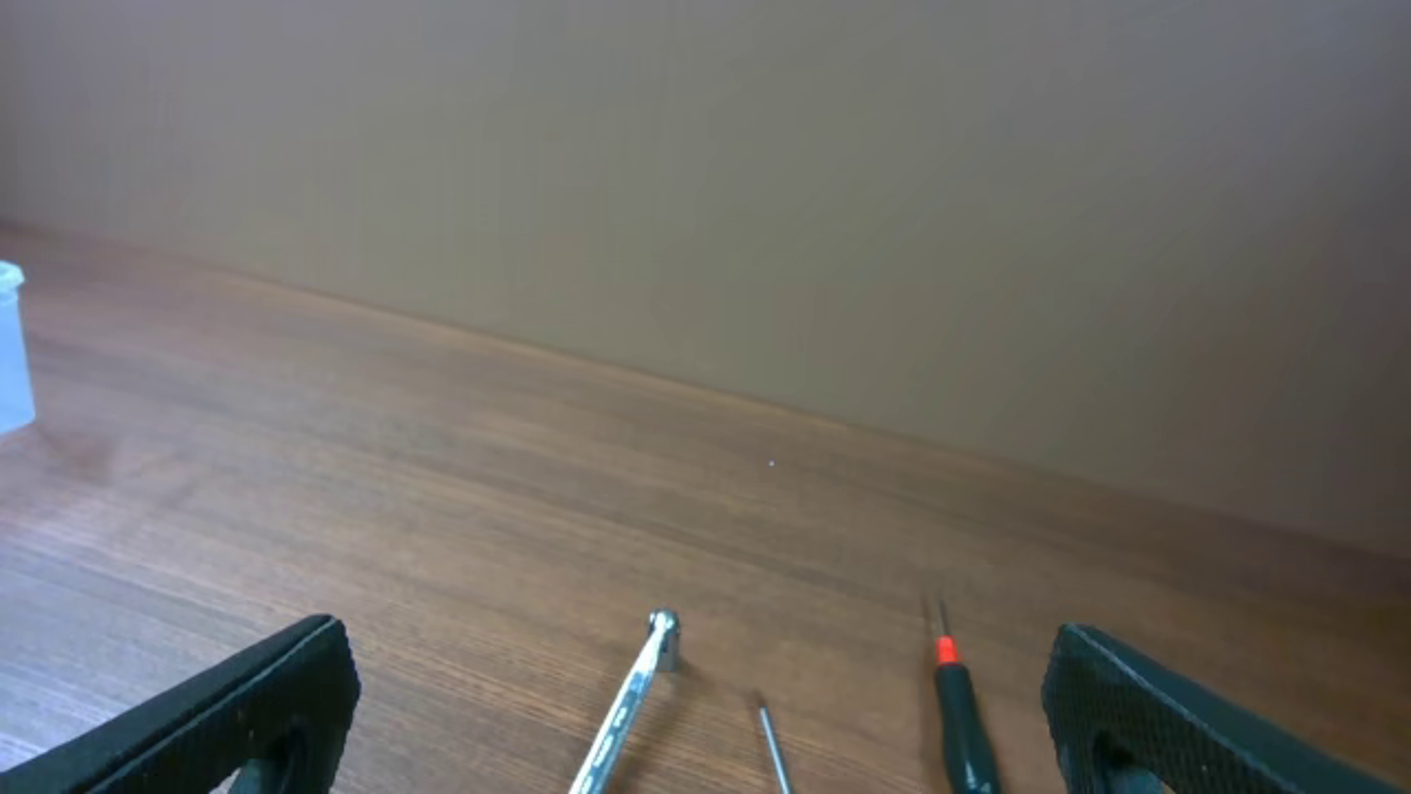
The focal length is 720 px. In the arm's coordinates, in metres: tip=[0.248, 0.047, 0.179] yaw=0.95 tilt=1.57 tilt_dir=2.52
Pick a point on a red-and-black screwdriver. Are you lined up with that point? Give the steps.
Red-and-black screwdriver: pixel (957, 706)
Where the gripper would land if lowered vertically: below the picture
Error right in the picture ≈ 0.151 m
Error up in the picture ≈ 0.173 m
Picture right, in the arm's axes = (cos(yaw), sin(yaw)) = (cos(0.95), sin(0.95)) = (0.582, 0.813)
Picture up, in the arm's axes = (-sin(yaw), cos(yaw)) = (-0.813, 0.582)
Move = error right × picture right + error up × picture up = 0.151 × (0.582, 0.813) + 0.173 × (-0.813, 0.582) = (-0.053, 0.223) m
New position = tip + move = (0.248, 0.047) + (-0.053, 0.223) = (0.195, 0.270) m
Length of the move = √((-0.053)² + 0.223²) = 0.229 m
Lined up (within 0.02 m)? 0.229 ≥ 0.02, so no
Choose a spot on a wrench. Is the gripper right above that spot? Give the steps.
Wrench: pixel (629, 704)
Where the gripper would land if lowered vertically: below the picture
Error right in the picture ≈ -0.003 m
Error up in the picture ≈ 0.148 m
Picture right, in the arm's axes = (cos(yaw), sin(yaw)) = (cos(0.95), sin(0.95)) = (0.582, 0.813)
Picture up, in the arm's axes = (-sin(yaw), cos(yaw)) = (-0.813, 0.582)
Move = error right × picture right + error up × picture up = -0.003 × (0.582, 0.813) + 0.148 × (-0.813, 0.582) = (-0.122, 0.084) m
New position = tip + move = (0.248, 0.047) + (-0.122, 0.084) = (0.126, 0.131) m
Length of the move = √((-0.122)² + 0.084²) = 0.148 m
Lined up (within 0.02 m)? 0.148 ≥ 0.02, so no
